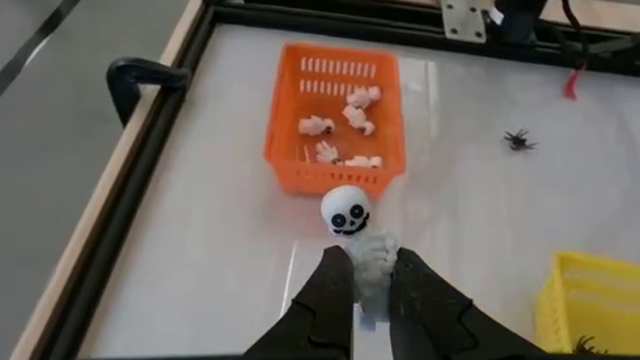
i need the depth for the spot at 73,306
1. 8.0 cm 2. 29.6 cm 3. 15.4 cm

2.

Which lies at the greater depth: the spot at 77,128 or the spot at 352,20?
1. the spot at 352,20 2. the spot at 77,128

2.

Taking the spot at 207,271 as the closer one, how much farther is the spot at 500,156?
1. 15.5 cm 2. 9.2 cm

2.

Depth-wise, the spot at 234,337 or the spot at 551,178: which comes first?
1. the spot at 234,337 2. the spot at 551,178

1.

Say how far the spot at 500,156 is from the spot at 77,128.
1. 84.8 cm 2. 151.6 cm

2.

